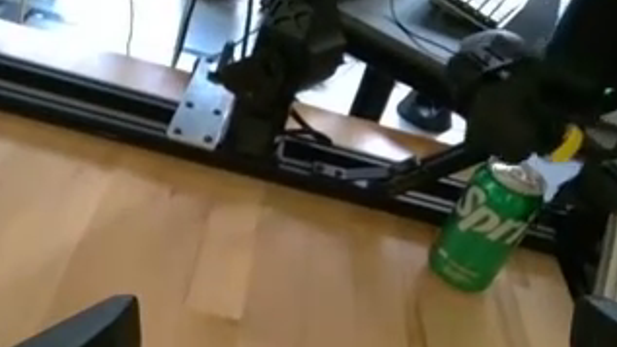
Next, the distance between point (117, 180) and point (586, 310). Answer in centimetres. Tell me briefly.
That's roughly 52.4 centimetres.
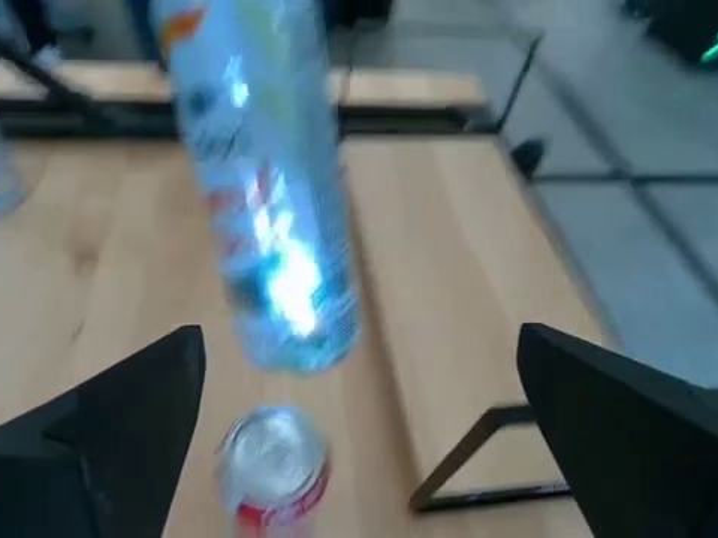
Next, the distance between point (0, 263) and point (258, 489). Answer in centimetres. Tell me briefly.
That's roughly 38.5 centimetres.
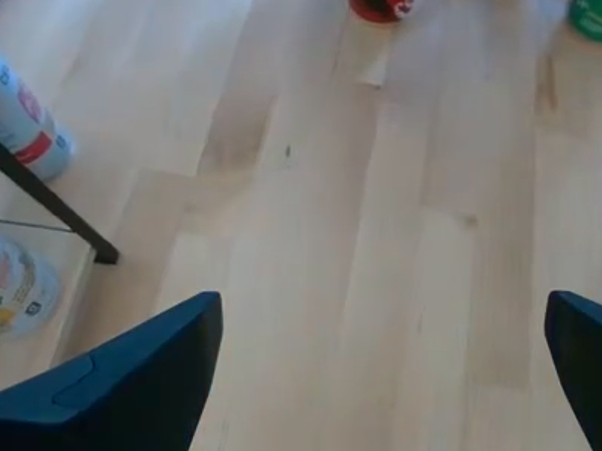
Next, the distance between point (503, 311) and point (294, 447). Answer in centimetres. Tell me briefly.
That's roughly 18.3 centimetres.
